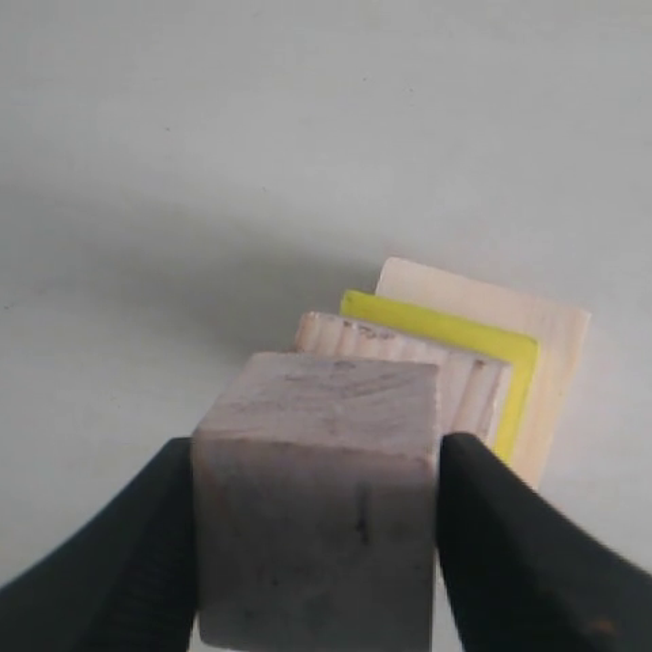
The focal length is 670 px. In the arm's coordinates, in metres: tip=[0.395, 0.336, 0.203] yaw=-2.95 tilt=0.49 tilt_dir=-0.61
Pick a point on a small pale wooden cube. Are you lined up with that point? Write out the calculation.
Small pale wooden cube: pixel (313, 454)
Where the gripper would land: (321, 488)
Error right in the image ≈ 0.005 m
Error up in the image ≈ 0.011 m
Image right, in the arm's axes = (cos(yaw), sin(yaw)) = (cos(-2.95), sin(-2.95)) = (-0.982, -0.190)
Image up, in the arm's axes = (-sin(yaw), cos(yaw)) = (0.190, -0.982)
Move = error right × image right + error up × image up = 0.005 × (-0.982, -0.190) + 0.011 × (0.190, -0.982) = (-0.003, -0.012) m
New position = tip + move = (0.395, 0.336) + (-0.003, -0.012) = (0.392, 0.324) m
Distance to move = √((-0.003)² + (-0.012)²) = 0.012 m
Lined up (within 0.02 m)? 0.012 < 0.02, so yes
